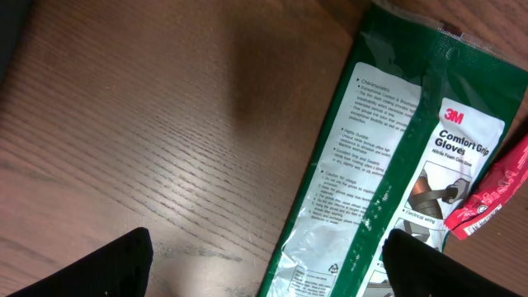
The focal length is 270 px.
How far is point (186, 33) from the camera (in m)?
0.180
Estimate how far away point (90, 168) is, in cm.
19.6
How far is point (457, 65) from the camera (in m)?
0.189
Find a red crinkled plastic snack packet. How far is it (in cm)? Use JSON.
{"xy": [505, 178], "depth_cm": 20.1}
